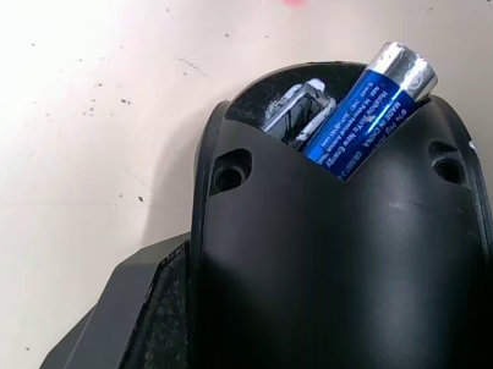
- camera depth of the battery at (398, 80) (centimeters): 9.2
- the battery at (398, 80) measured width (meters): 0.011
